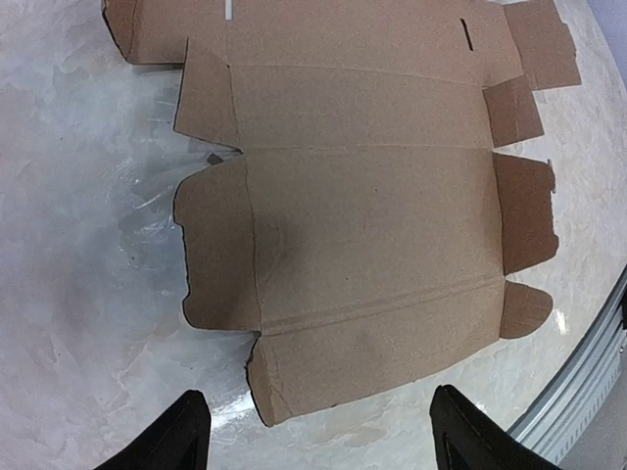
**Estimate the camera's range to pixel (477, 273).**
Around 22.0 centimeters.

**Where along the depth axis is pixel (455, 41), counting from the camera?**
Around 21.7 centimeters.

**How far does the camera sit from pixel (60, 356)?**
Around 13.8 centimeters.

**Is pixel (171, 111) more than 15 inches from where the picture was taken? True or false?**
False.

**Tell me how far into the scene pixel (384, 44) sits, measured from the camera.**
Around 19.7 centimeters.

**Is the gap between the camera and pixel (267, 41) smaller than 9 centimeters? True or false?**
False.

